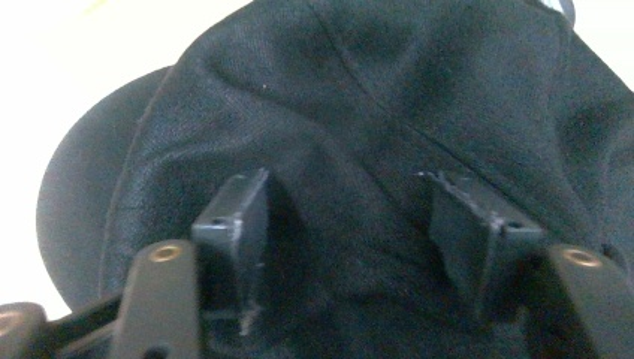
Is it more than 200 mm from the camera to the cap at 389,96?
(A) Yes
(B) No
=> B
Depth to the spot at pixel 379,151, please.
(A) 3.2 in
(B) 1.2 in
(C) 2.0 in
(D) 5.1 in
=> D
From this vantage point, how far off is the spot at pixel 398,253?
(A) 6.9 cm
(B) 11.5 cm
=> B
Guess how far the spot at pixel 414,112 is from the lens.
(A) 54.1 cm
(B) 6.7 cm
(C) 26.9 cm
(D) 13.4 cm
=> D
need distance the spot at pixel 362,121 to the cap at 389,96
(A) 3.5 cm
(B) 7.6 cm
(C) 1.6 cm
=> C
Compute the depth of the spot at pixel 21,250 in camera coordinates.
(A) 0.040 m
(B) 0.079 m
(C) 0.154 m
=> C
